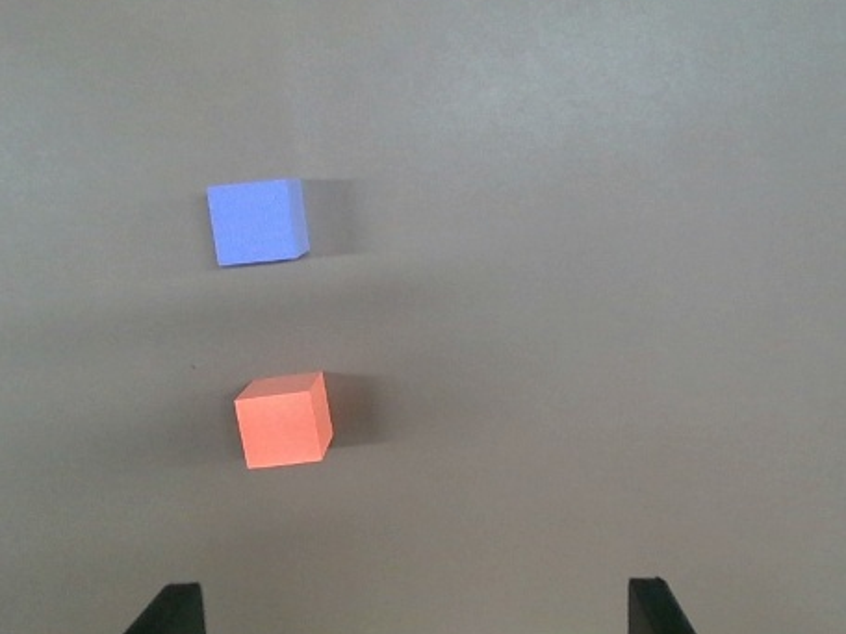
down or up in the image to bring the gripper closer to the blue block at (260,221)?
A: up B: down
A
Suppose the blue block at (260,221) doesn't move. Would the gripper need to move left to come in line with it?
A: No B: Yes
B
Which lateral direction in the image, right or left, should the orange block at (284,421) be shifted to align with the gripper?
A: right B: left
A
To place the blue block at (260,221) at the orange block at (284,421), would a person move it down or up in the picture?
A: down B: up
A
